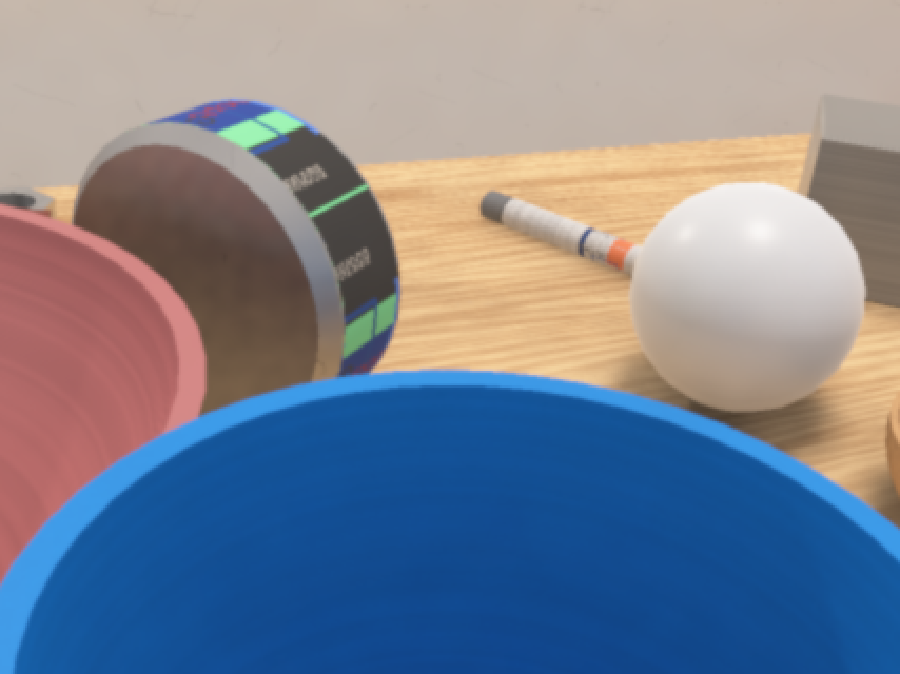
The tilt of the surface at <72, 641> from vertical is 3°.
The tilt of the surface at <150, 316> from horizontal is 74°.
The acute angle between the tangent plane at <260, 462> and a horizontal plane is 88°.
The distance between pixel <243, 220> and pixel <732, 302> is 13 cm.
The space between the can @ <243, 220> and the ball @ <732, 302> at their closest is 7 cm.
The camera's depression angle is 28°.
